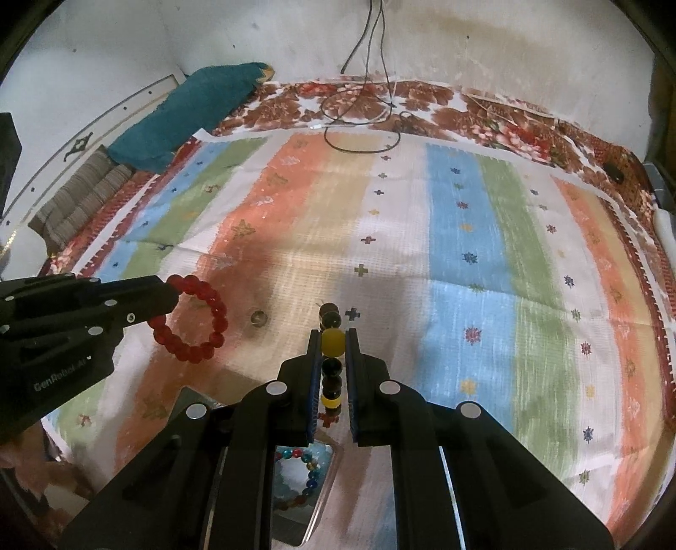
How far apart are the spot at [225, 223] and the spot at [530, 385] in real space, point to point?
Taking depth into account, the spot at [225, 223] and the spot at [530, 385] are 19.4 inches apart.
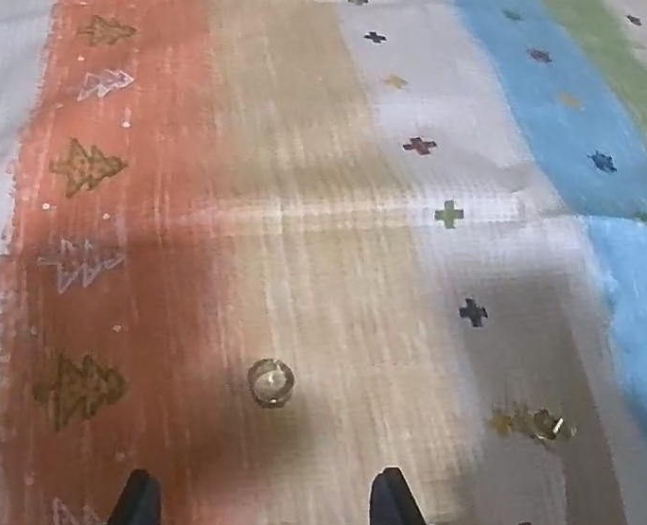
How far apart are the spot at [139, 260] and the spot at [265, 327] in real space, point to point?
Taking depth into account, the spot at [139, 260] and the spot at [265, 327] are 2.8 inches apart.
